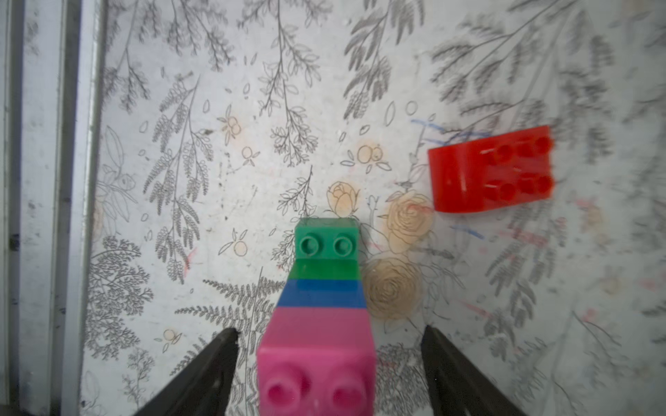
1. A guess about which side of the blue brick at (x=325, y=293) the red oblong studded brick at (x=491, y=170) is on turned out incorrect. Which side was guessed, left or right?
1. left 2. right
1. left
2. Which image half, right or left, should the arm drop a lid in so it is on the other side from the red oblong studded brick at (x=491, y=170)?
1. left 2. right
1. left
